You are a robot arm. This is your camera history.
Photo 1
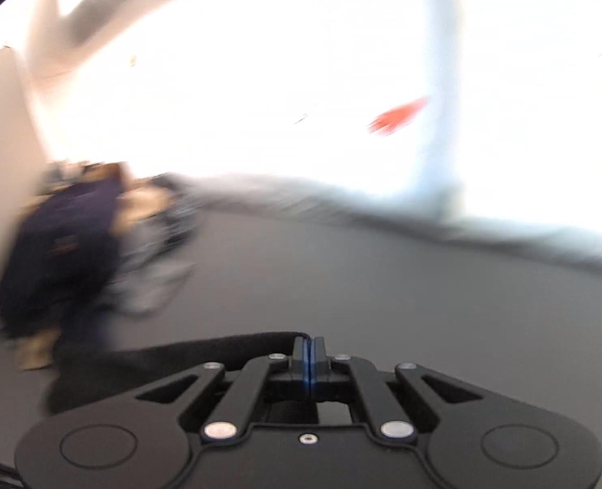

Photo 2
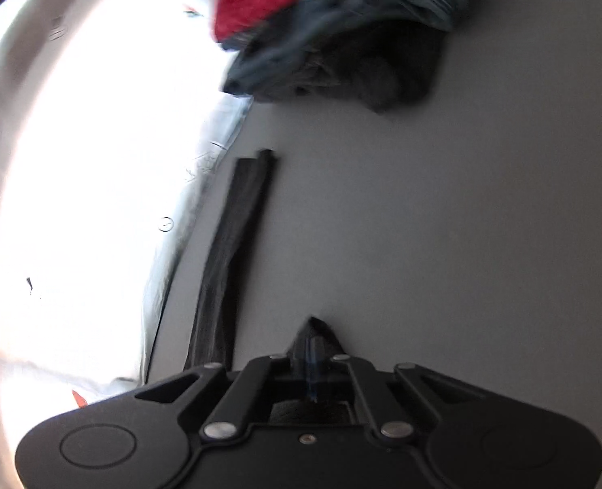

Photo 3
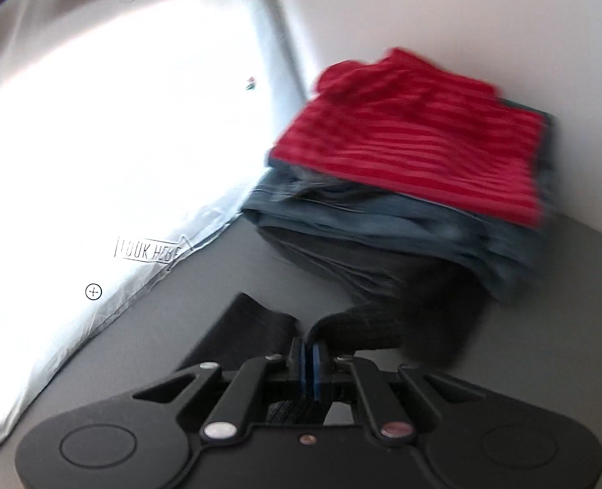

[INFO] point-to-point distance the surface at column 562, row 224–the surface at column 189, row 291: 0.522 m
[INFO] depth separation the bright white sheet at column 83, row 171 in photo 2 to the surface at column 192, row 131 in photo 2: 0.101 m
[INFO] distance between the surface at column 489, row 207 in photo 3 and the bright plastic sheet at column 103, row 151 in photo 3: 0.451 m
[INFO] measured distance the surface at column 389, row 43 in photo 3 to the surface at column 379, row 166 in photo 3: 0.251 m
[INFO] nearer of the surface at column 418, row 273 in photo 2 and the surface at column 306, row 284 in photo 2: The surface at column 418, row 273 in photo 2
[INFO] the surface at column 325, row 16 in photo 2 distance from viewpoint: 0.232 m
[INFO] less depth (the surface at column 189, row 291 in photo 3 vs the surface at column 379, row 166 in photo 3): The surface at column 379, row 166 in photo 3
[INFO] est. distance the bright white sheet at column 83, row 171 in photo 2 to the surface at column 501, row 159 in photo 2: 0.568 m
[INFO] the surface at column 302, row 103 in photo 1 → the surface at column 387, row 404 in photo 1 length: 0.376 m
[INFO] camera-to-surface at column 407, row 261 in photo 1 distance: 0.353 m
